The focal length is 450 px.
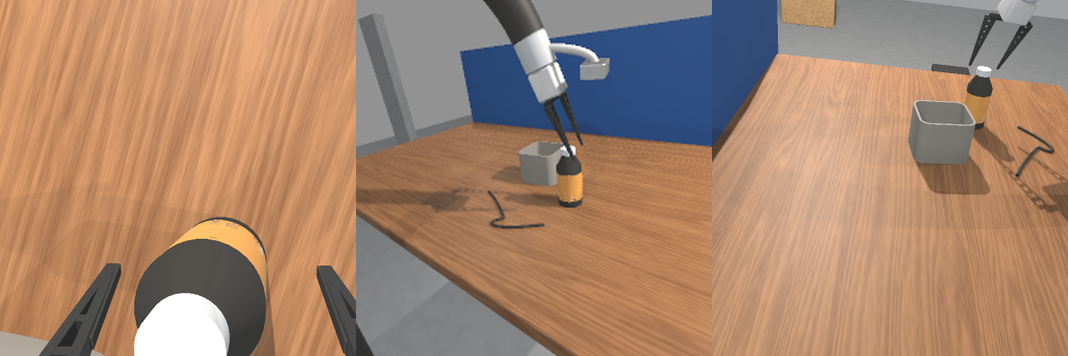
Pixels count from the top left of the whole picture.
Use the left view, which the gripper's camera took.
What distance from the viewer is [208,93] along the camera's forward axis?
0.269 meters

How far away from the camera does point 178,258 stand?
0.580 ft

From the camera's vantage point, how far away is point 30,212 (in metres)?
0.295

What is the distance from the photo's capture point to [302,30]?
0.843 ft

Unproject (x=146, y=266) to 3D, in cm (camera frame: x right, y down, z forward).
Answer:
(-1.9, 5.5, 28.1)

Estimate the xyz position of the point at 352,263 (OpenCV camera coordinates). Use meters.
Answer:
(0.102, 0.050, 0.256)

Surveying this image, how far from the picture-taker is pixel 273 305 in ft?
0.873

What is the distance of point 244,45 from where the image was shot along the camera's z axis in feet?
0.866

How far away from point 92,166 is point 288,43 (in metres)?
0.141

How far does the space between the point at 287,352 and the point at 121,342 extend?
0.103 meters

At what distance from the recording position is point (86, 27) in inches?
11.14

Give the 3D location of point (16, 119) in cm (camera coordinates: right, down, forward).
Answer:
(-10.3, -3.8, 29.4)

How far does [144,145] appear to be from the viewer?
0.913ft

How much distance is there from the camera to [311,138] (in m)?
0.258

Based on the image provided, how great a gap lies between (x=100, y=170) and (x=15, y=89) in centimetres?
7.7
